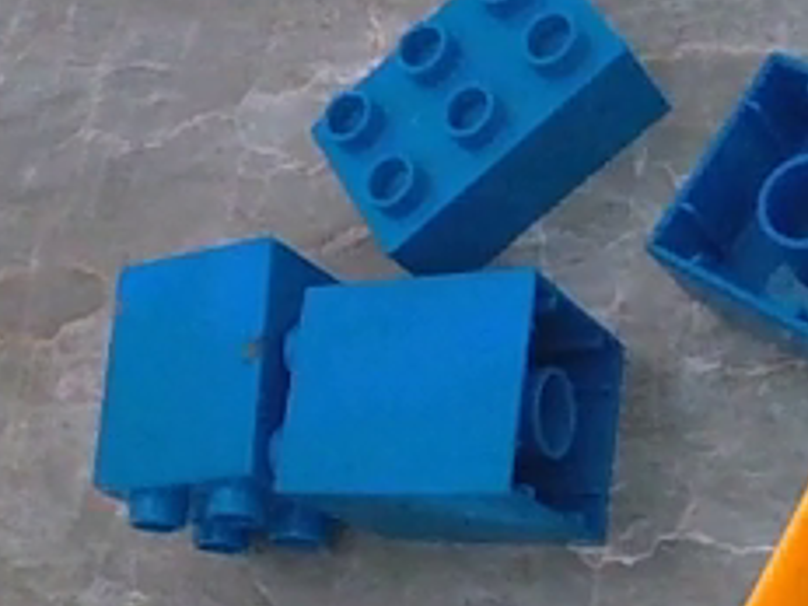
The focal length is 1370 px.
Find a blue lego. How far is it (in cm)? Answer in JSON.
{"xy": [197, 345], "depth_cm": 21.2}
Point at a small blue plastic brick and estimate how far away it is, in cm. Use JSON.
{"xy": [515, 89], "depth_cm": 20.9}
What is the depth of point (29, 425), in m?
0.27
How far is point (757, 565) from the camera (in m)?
0.19
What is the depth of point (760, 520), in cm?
19.1
